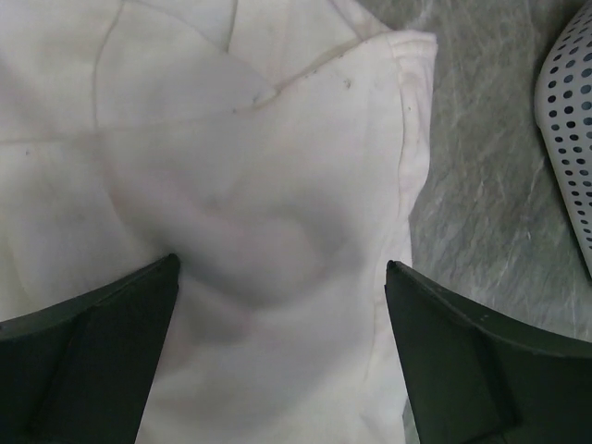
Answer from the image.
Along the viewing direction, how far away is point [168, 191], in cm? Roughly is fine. 15 centimetres
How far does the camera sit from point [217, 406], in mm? 164 millimetres
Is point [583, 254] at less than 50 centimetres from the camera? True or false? true
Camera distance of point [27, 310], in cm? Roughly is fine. 13 centimetres
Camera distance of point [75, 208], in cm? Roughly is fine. 13 centimetres
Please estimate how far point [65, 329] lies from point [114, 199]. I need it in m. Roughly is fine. 0.07 metres
